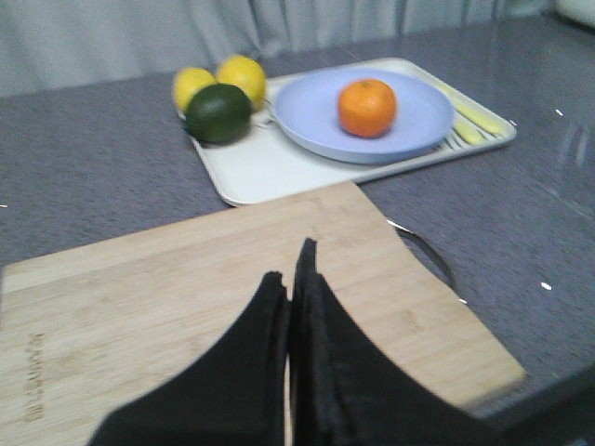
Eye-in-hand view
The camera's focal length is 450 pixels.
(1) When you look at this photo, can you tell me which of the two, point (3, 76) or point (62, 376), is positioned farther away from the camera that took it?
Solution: Point (3, 76)
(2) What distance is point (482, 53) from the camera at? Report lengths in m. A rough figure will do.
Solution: About 0.80 m
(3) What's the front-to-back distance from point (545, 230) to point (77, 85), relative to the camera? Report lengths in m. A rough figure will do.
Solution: About 0.26 m
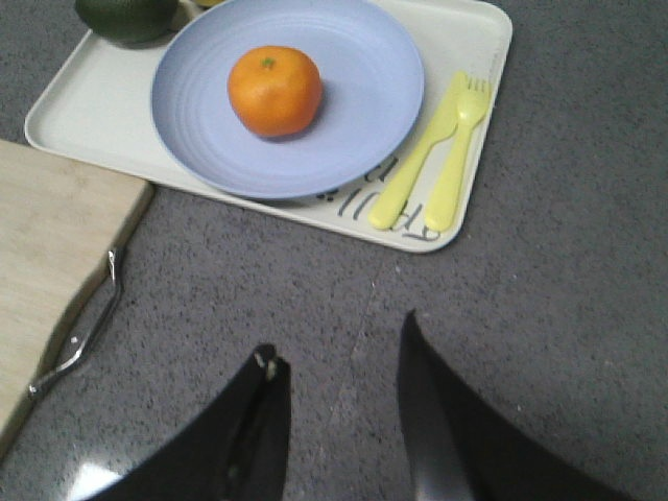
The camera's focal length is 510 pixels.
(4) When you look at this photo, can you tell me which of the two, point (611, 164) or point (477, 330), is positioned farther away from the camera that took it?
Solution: Point (611, 164)
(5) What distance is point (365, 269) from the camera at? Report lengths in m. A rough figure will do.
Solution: About 0.38 m
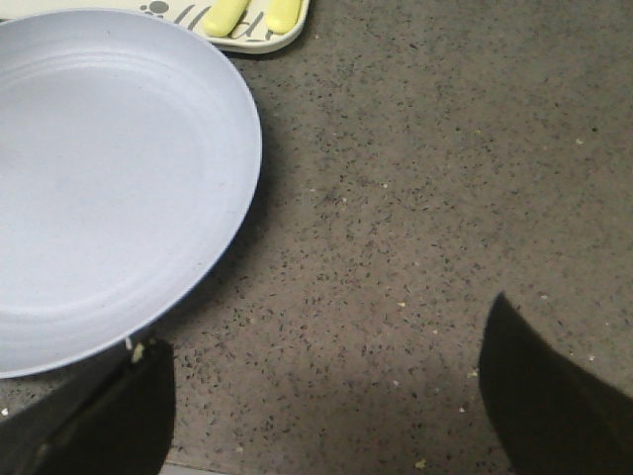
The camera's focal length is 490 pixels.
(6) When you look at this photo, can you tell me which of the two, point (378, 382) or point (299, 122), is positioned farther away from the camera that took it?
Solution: Point (299, 122)
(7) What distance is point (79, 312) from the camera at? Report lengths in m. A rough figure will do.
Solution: About 0.24 m
